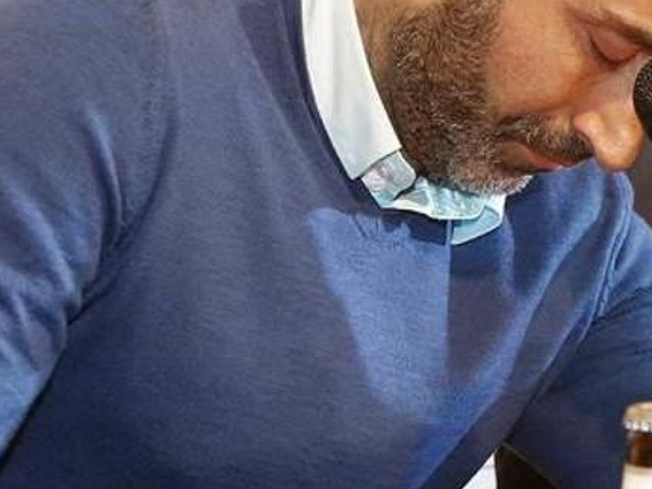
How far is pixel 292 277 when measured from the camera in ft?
4.71

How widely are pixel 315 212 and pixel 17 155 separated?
0.23m

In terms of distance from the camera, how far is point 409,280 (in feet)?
4.92

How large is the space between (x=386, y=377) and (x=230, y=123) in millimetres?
200

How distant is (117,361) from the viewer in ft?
4.64

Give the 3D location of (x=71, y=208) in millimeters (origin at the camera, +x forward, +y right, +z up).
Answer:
(1319, -148, 21)

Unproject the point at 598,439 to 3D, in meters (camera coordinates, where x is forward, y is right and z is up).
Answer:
(1.64, 0.20, -0.15)

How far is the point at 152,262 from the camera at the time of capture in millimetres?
1397

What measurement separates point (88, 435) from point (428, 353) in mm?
236

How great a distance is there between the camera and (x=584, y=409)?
5.39ft

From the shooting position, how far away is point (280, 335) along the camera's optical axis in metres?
1.43

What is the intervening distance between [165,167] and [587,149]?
0.27 m

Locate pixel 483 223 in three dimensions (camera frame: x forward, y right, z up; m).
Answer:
(1.56, 0.11, 0.01)

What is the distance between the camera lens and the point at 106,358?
4.65 ft

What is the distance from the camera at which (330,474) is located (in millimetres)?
1467

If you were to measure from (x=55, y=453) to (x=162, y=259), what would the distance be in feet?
0.50

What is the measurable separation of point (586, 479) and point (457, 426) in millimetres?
173

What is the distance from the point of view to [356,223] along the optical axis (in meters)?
1.48
